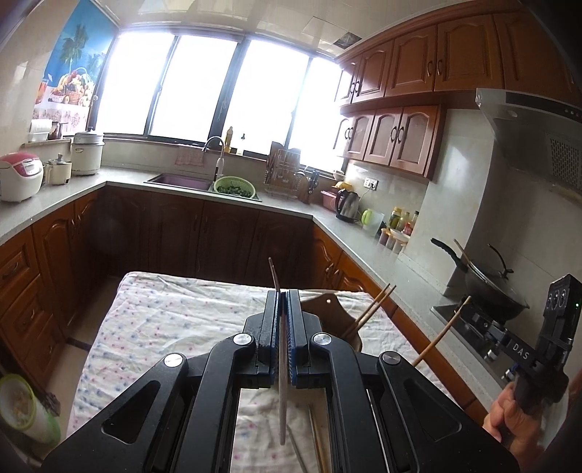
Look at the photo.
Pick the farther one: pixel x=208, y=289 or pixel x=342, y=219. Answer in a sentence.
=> I'd go with pixel x=342, y=219.
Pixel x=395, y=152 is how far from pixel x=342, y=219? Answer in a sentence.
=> My estimate is 63.8 centimetres.
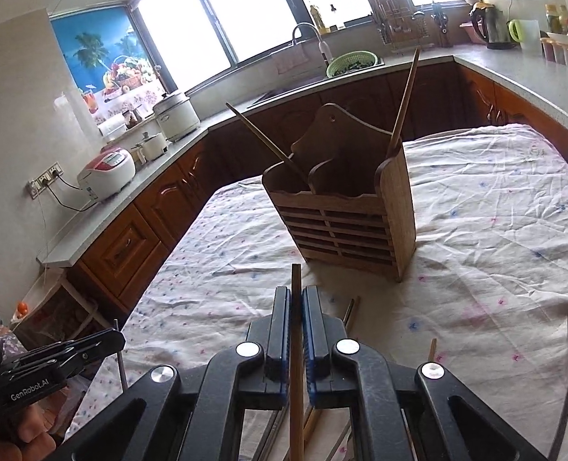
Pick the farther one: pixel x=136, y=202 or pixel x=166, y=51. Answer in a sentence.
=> I'd go with pixel x=166, y=51.
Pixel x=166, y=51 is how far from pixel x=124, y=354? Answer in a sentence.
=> My estimate is 255.5 centimetres.
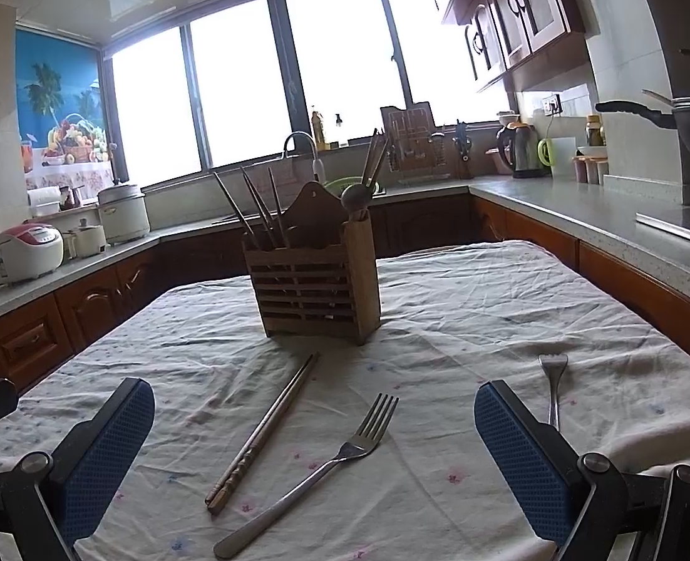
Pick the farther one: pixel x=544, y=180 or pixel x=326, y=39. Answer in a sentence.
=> I'd go with pixel x=326, y=39.
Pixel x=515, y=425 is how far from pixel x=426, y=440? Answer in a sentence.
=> My estimate is 19.3 centimetres.
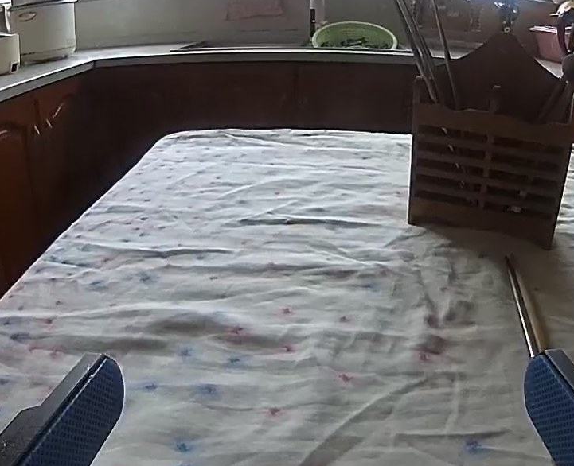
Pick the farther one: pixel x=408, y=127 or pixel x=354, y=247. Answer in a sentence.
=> I'd go with pixel x=408, y=127.
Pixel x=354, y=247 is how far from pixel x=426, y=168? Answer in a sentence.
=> My estimate is 10.1 centimetres.
